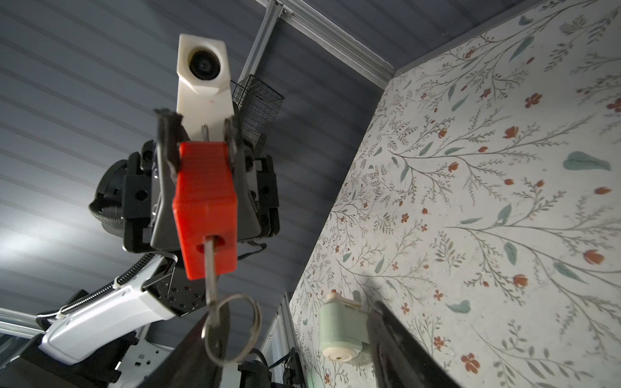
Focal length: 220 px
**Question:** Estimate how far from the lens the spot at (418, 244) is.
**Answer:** Estimated at 13.2 inches.

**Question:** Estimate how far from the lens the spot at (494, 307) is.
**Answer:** Estimated at 8.8 inches.

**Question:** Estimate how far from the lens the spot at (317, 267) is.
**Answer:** Estimated at 23.9 inches.

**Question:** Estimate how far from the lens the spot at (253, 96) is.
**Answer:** Estimated at 23.7 inches.

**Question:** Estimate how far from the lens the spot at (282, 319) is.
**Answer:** Estimated at 26.7 inches.

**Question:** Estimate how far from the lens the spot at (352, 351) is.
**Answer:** Estimated at 12.0 inches.

